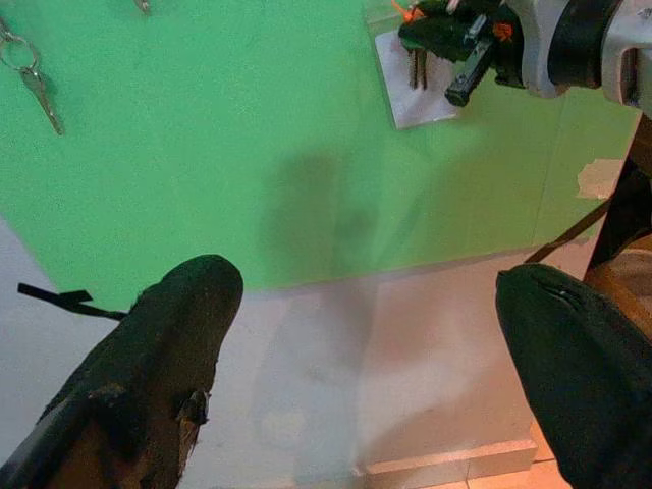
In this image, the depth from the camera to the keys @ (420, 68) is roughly 31.9 cm.
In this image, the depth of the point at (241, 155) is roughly 35.4 cm.
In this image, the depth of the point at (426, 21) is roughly 26.1 cm.
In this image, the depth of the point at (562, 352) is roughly 7.5 cm.
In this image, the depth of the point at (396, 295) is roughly 48.2 cm.
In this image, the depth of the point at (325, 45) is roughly 30.7 cm.
